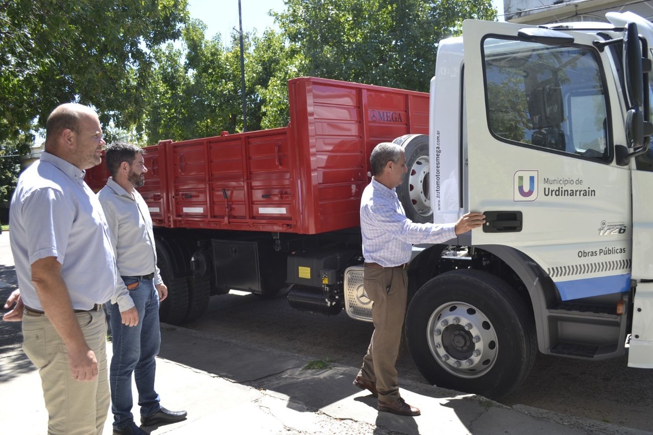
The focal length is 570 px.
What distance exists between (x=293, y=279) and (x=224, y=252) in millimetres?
1153

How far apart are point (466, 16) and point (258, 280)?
12309 millimetres

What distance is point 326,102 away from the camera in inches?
204

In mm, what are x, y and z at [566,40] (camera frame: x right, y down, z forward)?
(1578, -1168, 3744)

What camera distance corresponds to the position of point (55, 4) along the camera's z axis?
8.48 meters

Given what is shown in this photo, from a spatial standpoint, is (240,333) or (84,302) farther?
(240,333)

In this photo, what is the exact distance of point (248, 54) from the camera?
28.2 metres

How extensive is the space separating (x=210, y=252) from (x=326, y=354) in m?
2.02

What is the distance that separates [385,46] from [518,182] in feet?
41.1

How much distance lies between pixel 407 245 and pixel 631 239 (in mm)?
1540

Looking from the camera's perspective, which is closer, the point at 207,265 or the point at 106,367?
the point at 106,367

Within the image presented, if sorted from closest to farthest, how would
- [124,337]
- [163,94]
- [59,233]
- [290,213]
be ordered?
[59,233], [124,337], [290,213], [163,94]

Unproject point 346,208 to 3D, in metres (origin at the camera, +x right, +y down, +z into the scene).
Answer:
(0.19, -0.09, 5.43)

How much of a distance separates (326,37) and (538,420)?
564 inches

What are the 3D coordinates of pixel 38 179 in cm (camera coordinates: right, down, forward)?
(-122, -16, 240)

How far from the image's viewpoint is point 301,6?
671 inches

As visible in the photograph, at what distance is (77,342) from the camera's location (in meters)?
2.35

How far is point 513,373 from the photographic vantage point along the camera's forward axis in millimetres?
4145

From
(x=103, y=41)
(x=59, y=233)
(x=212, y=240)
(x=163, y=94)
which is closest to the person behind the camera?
(x=59, y=233)

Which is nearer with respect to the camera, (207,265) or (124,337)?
(124,337)

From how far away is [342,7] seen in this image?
16438 mm

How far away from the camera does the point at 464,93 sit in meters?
4.22

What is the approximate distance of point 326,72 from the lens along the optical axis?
15.6 metres
